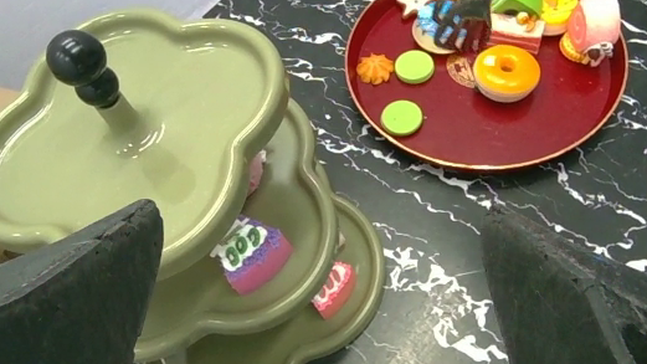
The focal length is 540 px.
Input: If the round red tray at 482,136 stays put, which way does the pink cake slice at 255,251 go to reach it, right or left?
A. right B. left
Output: A
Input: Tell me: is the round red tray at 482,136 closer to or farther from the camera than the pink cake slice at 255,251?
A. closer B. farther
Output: B
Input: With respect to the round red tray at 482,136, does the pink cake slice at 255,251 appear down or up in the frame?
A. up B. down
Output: B
